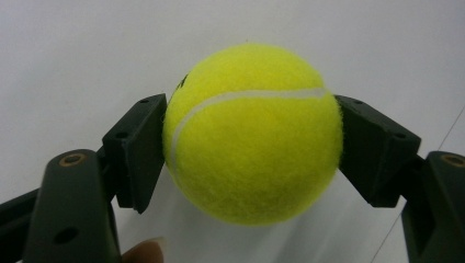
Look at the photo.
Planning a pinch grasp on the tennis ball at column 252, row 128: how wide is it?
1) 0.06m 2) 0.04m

1)

